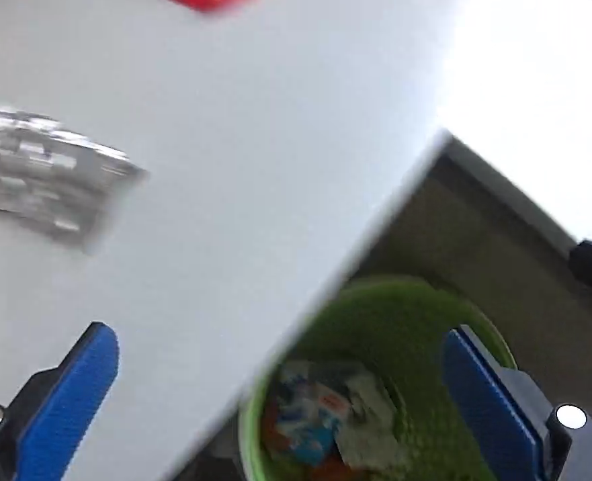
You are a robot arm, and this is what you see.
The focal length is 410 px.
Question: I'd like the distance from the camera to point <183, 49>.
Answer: 0.238 m

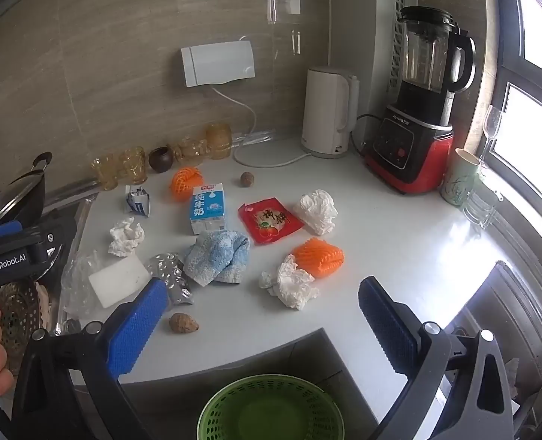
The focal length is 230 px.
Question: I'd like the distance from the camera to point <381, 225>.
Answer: 0.436 m

